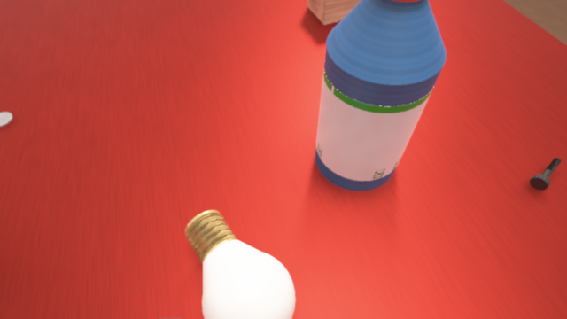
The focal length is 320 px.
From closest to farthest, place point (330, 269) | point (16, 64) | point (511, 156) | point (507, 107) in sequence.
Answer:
point (330, 269) → point (511, 156) → point (507, 107) → point (16, 64)

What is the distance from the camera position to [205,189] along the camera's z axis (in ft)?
0.84

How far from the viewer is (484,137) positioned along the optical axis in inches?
11.10

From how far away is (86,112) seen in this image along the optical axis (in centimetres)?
30.8

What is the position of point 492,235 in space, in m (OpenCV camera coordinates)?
(0.148, 0.054, 0.229)

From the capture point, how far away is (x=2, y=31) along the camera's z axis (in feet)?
1.29

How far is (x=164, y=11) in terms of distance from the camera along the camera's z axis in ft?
1.36

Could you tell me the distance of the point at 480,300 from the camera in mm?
204

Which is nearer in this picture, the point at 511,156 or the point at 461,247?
the point at 461,247

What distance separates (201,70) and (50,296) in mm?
236

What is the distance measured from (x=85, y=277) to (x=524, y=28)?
0.50 metres

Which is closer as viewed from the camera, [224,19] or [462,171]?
[462,171]

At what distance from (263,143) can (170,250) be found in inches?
4.47

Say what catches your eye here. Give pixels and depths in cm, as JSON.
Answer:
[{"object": "bulb", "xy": [237, 274], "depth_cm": 16.6}, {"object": "bolt", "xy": [542, 179], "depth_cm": 24.2}, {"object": "bottle", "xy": [375, 89], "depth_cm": 17.1}, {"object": "coin", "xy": [5, 119], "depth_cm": 30.3}]

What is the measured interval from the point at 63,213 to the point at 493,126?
36.6 cm

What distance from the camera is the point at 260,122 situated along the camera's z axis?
11.70 inches

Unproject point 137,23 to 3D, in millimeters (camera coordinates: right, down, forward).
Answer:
(-180, -168, 399)

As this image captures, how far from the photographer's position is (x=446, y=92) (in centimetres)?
31.7
